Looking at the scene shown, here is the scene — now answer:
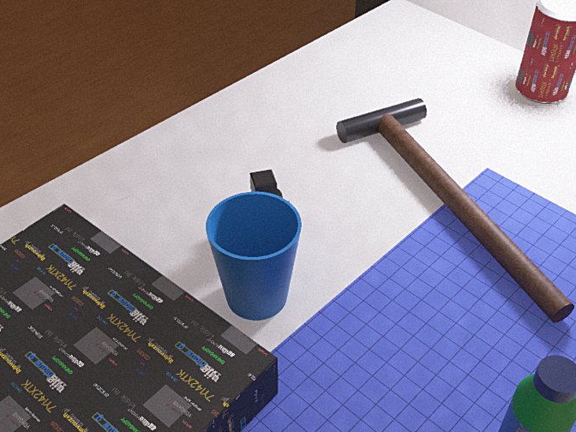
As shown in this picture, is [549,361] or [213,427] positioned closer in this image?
[549,361]

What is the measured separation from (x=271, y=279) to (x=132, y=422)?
0.164 m

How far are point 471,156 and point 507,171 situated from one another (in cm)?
4.4

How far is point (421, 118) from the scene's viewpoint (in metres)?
0.866

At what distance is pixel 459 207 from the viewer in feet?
2.420

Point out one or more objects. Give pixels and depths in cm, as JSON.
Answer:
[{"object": "hammer", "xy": [457, 201], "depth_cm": 74.2}, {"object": "can", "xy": [554, 49], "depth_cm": 84.6}, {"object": "cube", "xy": [263, 182], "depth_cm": 67.5}, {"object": "cup", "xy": [255, 237], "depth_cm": 66.9}]

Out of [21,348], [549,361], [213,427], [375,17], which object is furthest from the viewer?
[375,17]

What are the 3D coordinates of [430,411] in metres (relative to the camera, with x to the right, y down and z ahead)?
(0.118, 0.162, 0.594)

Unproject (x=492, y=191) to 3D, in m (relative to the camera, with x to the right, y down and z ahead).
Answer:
(0.224, -0.027, 0.786)

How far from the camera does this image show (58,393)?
1.783ft

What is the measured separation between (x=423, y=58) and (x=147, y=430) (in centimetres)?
65.4

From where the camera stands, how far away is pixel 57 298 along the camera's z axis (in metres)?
0.609

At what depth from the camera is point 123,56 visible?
213.0 centimetres

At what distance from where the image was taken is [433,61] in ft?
3.191

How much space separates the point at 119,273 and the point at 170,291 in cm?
5.1

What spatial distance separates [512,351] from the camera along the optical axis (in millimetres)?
636

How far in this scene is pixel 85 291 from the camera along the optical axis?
2.017 ft

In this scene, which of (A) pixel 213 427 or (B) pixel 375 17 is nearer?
(A) pixel 213 427
